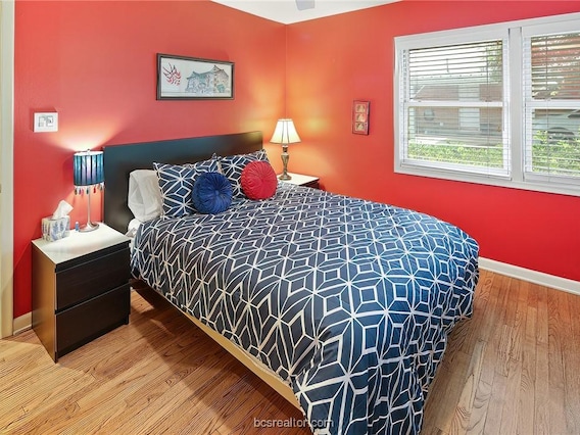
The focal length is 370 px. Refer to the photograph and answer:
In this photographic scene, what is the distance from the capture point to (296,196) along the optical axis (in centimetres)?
333

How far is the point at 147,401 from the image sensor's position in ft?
6.31

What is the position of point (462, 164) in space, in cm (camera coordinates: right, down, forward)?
(162, -49, 348)

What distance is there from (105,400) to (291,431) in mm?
978

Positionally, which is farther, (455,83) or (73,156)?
(455,83)

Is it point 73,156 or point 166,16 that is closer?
point 73,156

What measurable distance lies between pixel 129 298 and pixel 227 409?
114cm

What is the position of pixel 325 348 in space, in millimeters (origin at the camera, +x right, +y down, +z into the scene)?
(139, 514, 1456)

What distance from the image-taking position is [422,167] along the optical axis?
3.68m

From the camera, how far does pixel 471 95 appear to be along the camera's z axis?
331 centimetres

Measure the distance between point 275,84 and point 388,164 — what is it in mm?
1689

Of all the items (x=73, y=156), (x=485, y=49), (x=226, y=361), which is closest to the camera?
(x=226, y=361)

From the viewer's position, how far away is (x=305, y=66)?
14.4 feet

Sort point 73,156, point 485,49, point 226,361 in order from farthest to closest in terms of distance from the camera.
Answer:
point 485,49 → point 73,156 → point 226,361

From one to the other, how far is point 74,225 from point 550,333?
342cm

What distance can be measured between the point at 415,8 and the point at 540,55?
119 centimetres

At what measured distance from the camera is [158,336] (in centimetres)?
248

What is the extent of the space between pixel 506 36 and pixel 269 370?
3.12m

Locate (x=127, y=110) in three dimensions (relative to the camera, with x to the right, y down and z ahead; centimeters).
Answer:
(-131, -86, 301)

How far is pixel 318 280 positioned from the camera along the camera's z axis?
1749 millimetres

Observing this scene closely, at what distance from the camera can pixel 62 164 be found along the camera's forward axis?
2.64 m

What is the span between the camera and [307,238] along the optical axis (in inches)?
89.8
